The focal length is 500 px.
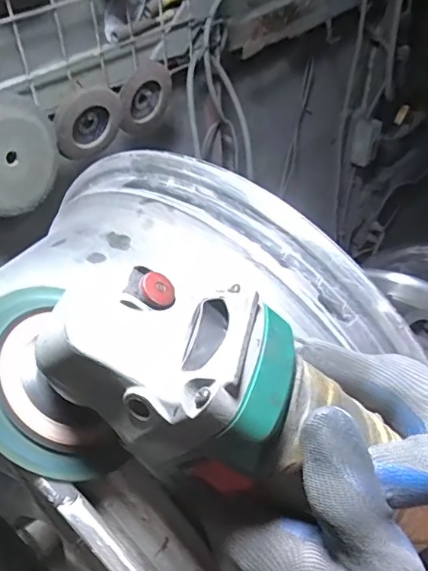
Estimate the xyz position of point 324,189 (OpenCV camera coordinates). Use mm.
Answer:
(275, -217, 1368)

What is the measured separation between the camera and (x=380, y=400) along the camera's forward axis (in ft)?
0.79

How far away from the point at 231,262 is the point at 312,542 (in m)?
0.20

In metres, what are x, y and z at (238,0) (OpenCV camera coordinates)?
(0.034, -0.455, 0.954)

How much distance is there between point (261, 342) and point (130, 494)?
0.11 metres

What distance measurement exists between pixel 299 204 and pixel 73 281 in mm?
1076

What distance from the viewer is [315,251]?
0.35 meters

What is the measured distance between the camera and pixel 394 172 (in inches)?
63.71

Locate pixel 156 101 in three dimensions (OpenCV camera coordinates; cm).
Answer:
(-8.4, -23.7, 74.4)

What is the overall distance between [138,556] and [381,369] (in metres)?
0.15

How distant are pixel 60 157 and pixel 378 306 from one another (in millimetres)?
488

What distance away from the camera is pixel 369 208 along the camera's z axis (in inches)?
60.56

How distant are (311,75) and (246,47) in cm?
28.1

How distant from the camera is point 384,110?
128.6 centimetres

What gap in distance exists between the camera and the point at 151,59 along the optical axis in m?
0.73

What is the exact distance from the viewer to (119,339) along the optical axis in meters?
0.18

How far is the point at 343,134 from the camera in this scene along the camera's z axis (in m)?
1.30

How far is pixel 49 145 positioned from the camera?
0.64 meters
